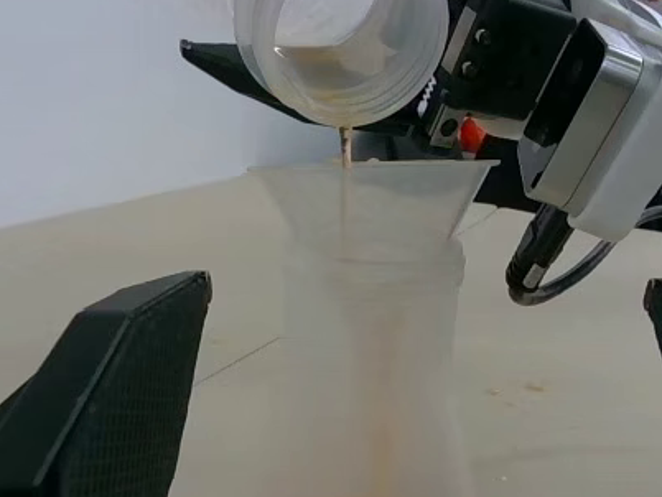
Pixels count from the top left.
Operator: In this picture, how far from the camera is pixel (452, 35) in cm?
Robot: 17.6 cm.
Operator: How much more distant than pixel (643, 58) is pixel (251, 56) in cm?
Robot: 3.2 cm.
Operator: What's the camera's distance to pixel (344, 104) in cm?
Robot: 17.2 cm.
